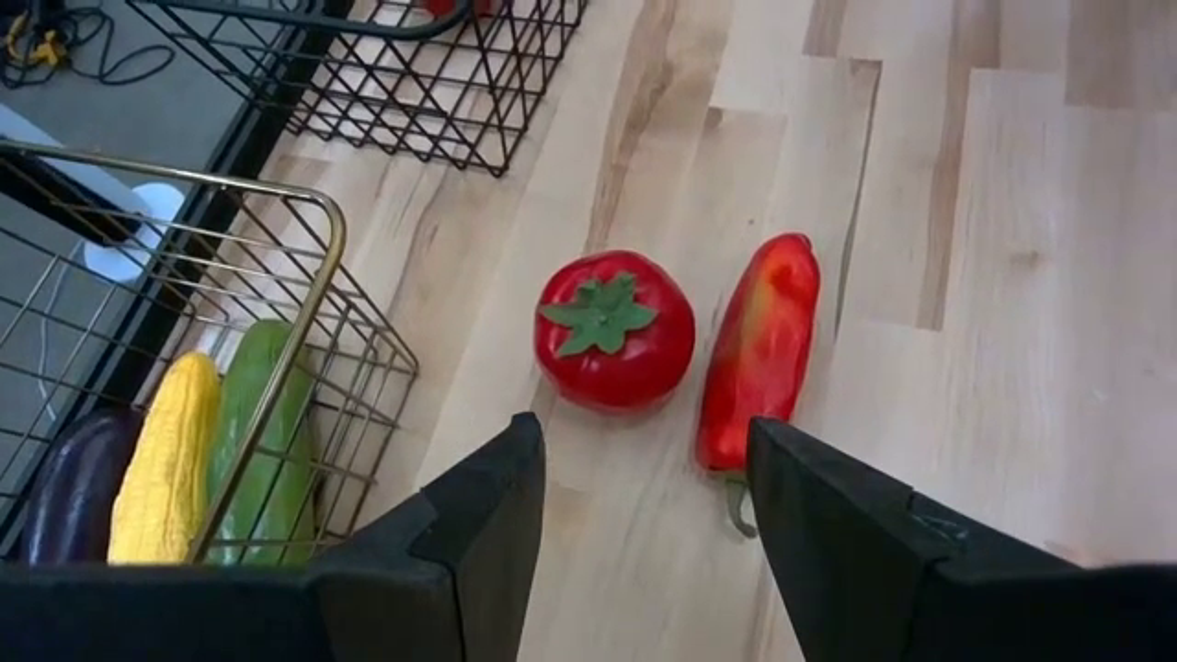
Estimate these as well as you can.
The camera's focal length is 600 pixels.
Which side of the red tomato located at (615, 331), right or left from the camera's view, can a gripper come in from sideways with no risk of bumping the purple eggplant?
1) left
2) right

2

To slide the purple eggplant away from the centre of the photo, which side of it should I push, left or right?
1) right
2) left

1

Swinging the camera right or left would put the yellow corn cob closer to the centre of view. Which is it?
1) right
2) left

2

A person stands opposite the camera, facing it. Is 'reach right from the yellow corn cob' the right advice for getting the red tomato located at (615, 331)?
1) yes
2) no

2

